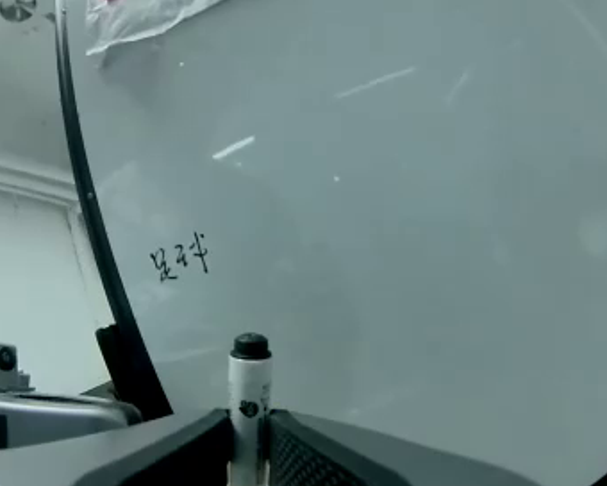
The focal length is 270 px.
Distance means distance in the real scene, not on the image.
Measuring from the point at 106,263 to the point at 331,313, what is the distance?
18.5cm

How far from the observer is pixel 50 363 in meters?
1.362

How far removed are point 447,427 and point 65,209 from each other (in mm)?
3233

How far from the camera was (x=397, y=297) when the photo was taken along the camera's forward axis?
168 mm

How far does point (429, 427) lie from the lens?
156 millimetres

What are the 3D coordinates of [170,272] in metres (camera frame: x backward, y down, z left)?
(-0.182, 0.020, 0.098)

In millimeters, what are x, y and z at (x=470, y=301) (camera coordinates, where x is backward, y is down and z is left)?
(-164, 34, -109)

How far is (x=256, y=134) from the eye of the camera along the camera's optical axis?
0.613 ft

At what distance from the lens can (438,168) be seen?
0.174 m

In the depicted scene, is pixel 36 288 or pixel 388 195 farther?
pixel 36 288

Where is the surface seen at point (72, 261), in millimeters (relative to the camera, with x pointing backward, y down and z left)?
(-1992, 116, 2171)

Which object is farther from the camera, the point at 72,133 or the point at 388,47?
the point at 72,133

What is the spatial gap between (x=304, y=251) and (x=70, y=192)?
2.903m

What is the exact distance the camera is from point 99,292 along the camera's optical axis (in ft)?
6.952

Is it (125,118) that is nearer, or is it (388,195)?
(388,195)

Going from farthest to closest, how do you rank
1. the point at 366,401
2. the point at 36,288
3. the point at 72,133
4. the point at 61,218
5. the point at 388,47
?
the point at 61,218 → the point at 36,288 → the point at 72,133 → the point at 388,47 → the point at 366,401

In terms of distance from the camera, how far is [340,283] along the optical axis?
172 millimetres

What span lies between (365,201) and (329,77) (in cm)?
9.5

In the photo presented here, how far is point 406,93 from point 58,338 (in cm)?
256.5

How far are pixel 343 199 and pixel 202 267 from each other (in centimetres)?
10.6

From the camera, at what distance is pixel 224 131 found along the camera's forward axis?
189 millimetres

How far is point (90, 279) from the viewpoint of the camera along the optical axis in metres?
2.084

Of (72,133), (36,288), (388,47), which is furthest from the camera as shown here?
(36,288)
